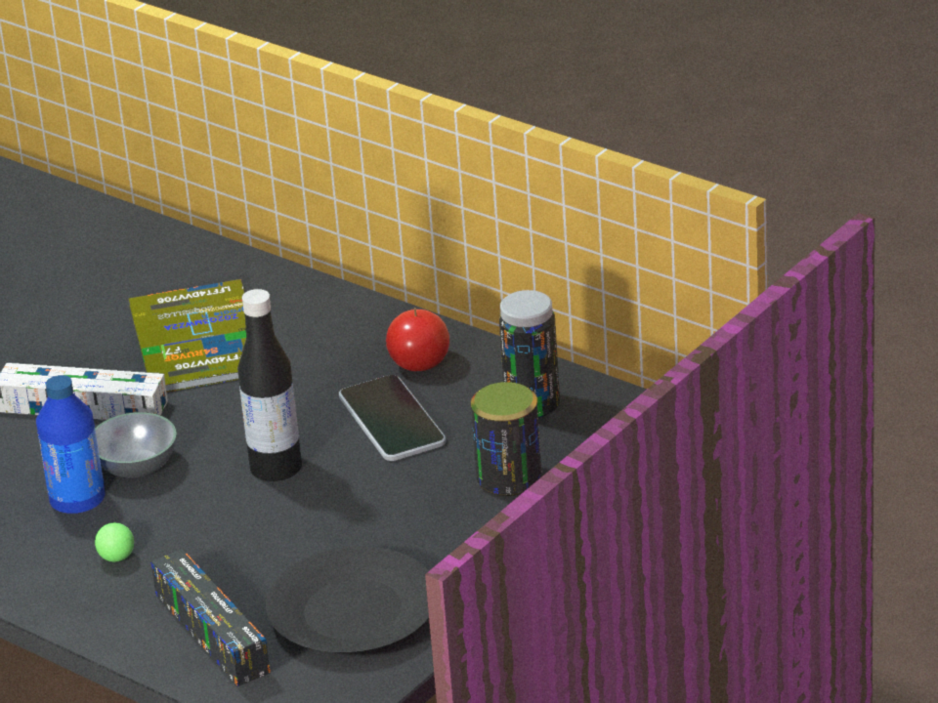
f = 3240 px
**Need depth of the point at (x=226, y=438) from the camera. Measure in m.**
3.77 metres.

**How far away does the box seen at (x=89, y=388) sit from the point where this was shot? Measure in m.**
3.80 metres.

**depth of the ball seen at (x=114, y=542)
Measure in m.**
3.56 metres.

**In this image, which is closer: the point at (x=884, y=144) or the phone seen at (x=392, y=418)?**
The phone seen at (x=392, y=418).

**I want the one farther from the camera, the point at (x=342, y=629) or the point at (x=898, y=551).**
The point at (x=898, y=551).

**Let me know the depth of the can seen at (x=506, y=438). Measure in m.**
3.59 metres.

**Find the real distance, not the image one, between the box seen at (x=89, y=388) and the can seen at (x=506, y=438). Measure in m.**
0.53 metres.

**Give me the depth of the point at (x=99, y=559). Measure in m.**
3.59 metres.

